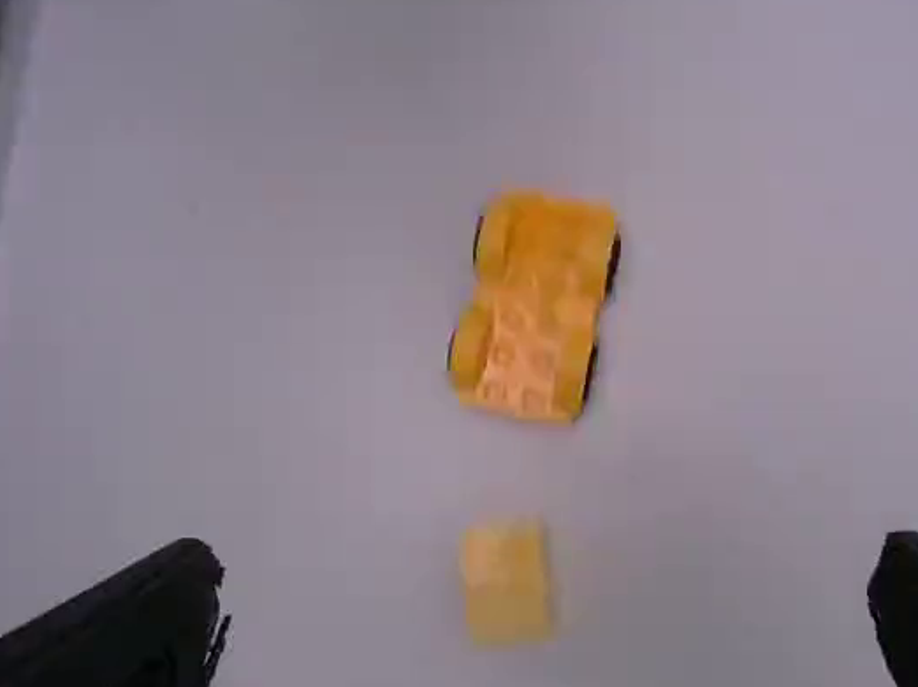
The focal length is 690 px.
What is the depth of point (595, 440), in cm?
29.2
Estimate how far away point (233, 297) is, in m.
0.312
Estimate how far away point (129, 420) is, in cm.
30.6
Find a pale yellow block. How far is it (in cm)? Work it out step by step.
Pixel: (505, 570)
Endpoints: (462, 588), (550, 578)
Size in pixels = sqrt((550 - 462)^2 + (588 - 578)^2) = 89 px
Actual size: about 3.4 cm
Depth = focal length * actual size / size in pixels = 690 * 3.4 / 89 = 26.4 cm
